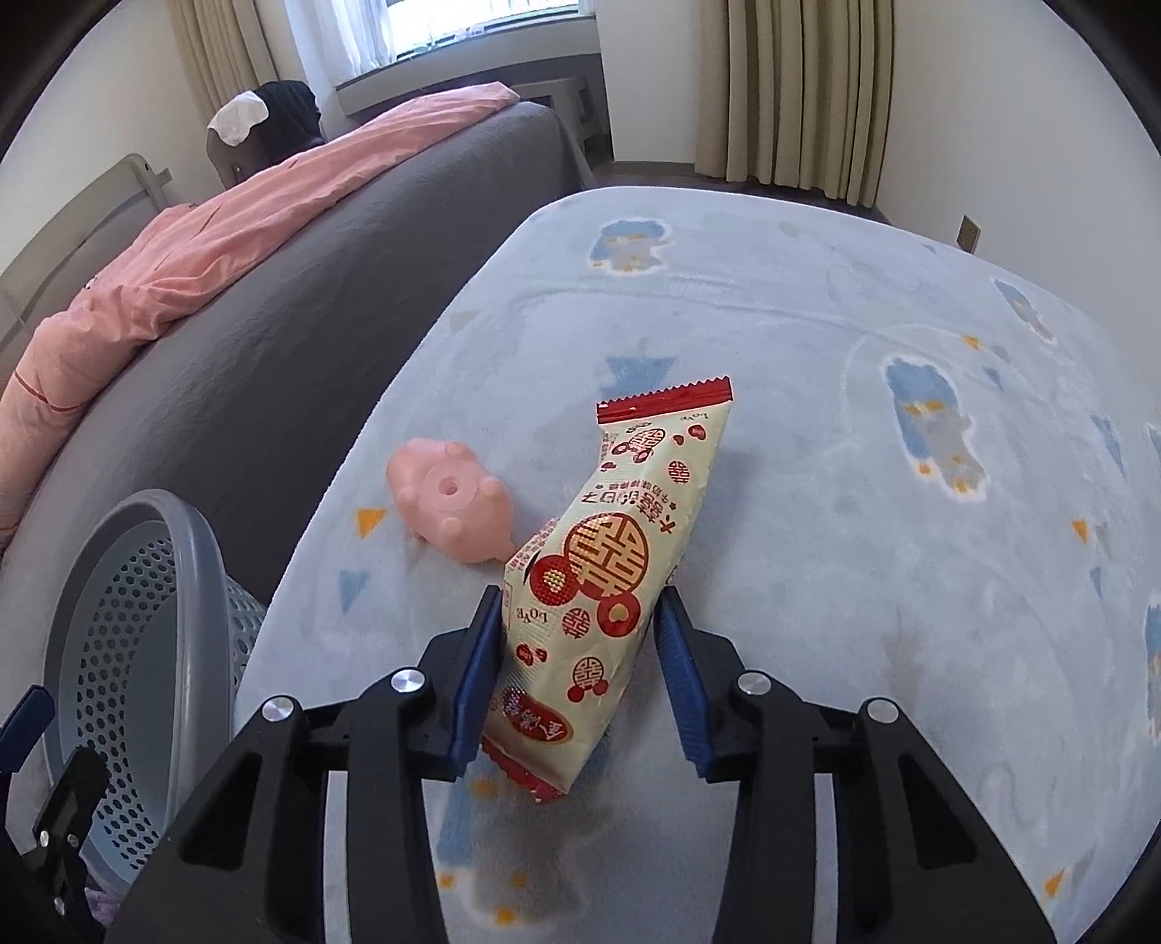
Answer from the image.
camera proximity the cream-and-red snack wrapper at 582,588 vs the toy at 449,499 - the cream-and-red snack wrapper
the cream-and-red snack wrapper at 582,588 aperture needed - 35 mm
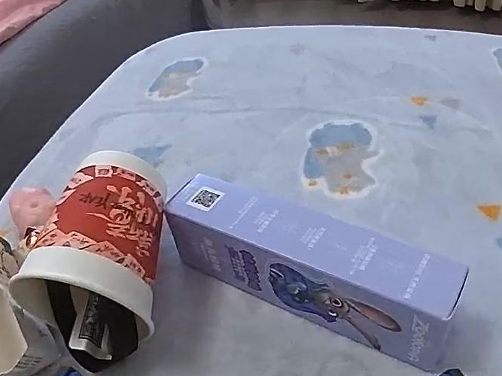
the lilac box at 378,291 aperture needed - 50 mm
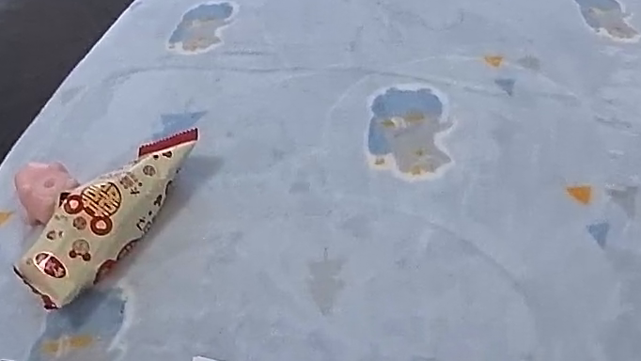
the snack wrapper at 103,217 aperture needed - 41 mm
